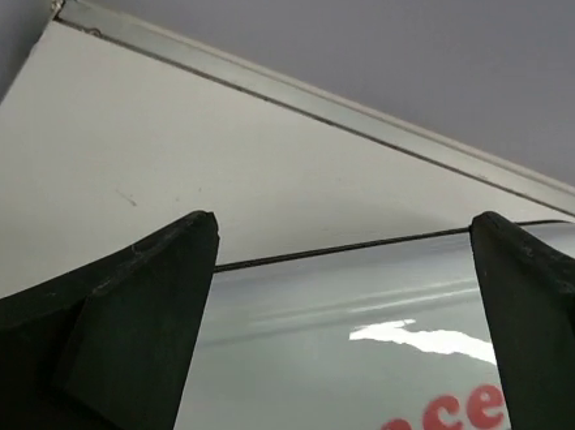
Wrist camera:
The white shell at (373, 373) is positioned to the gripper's right.
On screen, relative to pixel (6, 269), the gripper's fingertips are higher.
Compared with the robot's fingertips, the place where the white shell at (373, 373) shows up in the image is lower.
